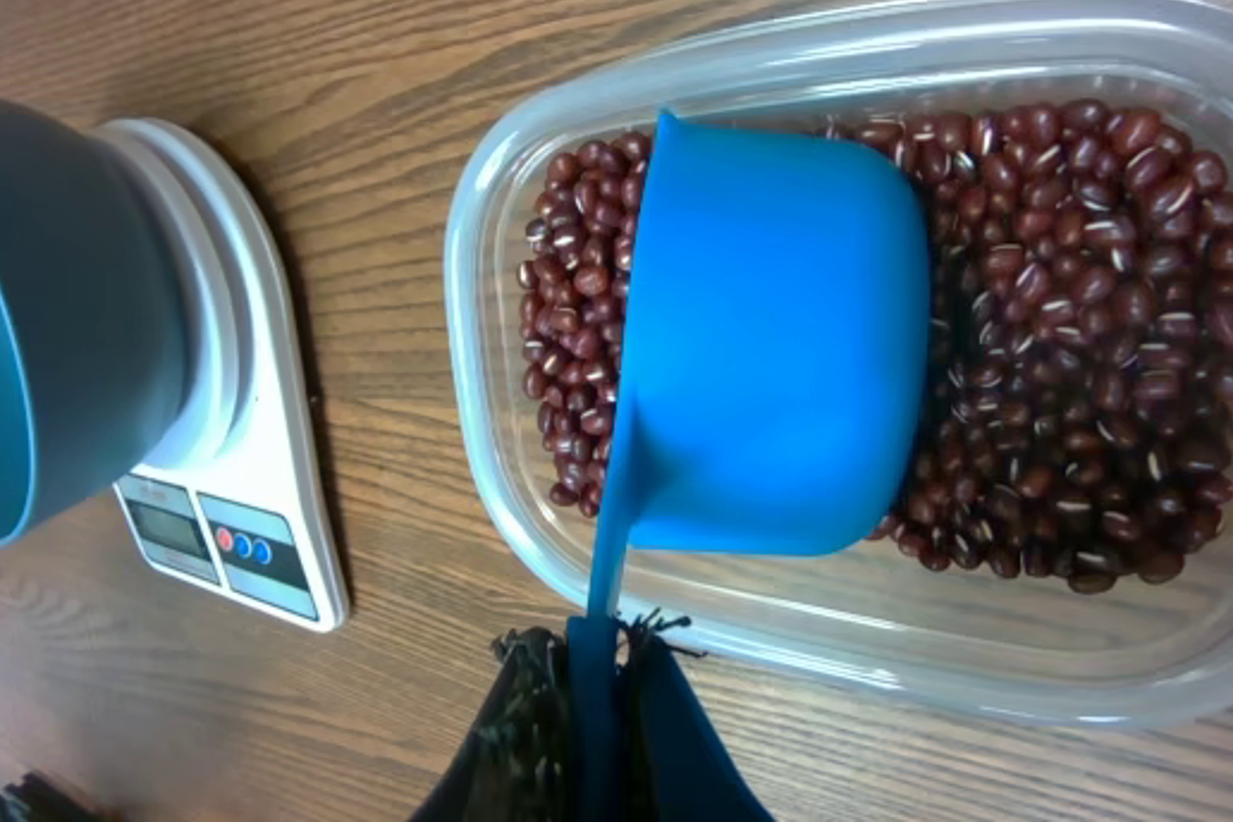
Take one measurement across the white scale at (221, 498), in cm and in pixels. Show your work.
True size: about 21.9 cm
Opposite edges: (150, 121), (242, 602)
Size in the image = sqrt((242 - 150)^2 + (602 - 121)^2) = 490 px
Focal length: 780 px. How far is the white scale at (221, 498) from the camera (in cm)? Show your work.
Distance = focal length * true size / size in the image = 780 * 21.9 / 490 = 34.9 cm
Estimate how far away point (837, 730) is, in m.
0.235
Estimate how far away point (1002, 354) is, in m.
0.150
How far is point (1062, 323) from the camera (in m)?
0.142
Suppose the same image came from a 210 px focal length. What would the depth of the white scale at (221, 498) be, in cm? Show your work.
Distance = focal length * true size / size in the image = 210 * 21.9 / 490 = 9.4 cm
